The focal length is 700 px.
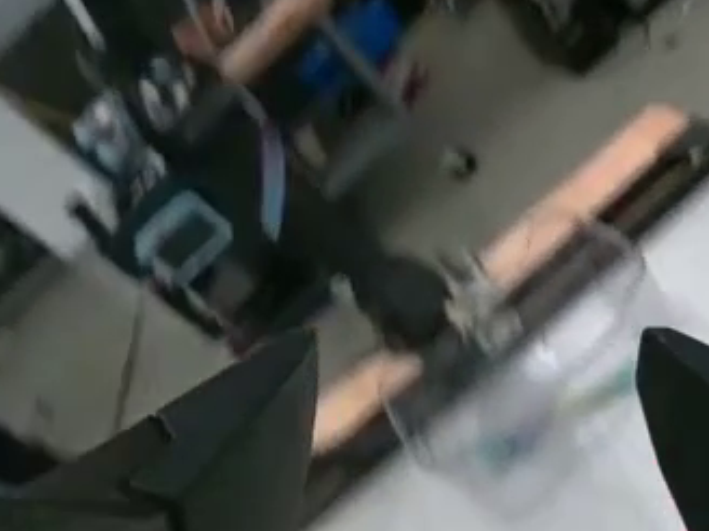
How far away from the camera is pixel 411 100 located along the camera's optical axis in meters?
3.976

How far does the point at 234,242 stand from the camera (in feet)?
9.587

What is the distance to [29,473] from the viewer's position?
26.94 inches

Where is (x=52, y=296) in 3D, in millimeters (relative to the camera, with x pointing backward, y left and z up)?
(-5323, 2206, -223)

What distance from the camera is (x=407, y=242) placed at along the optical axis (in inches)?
114.05

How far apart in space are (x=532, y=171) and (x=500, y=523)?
7.056ft

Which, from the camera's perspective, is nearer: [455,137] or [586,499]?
[586,499]

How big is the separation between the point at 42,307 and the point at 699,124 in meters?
5.320

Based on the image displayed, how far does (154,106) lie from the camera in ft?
1.876

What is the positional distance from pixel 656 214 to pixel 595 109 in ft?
6.699

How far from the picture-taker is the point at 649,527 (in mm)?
513

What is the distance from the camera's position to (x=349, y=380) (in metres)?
0.934

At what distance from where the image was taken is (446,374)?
0.751 metres

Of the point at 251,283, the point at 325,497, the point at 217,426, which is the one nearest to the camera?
the point at 217,426

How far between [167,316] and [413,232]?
195.7 centimetres

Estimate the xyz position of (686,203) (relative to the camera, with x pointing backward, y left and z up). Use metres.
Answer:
(-0.704, -0.349, 0.065)

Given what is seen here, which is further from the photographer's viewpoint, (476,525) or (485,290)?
(485,290)

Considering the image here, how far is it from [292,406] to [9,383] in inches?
223.51

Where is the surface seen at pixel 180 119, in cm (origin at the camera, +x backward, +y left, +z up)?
(-57.3, 14.0, 11.9)

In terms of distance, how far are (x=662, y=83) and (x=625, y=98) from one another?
14.4 cm

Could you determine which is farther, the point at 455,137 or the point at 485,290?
the point at 455,137

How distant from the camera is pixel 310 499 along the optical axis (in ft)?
2.631

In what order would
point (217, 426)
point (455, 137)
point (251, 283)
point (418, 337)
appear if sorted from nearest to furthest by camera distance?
point (217, 426) → point (418, 337) → point (251, 283) → point (455, 137)
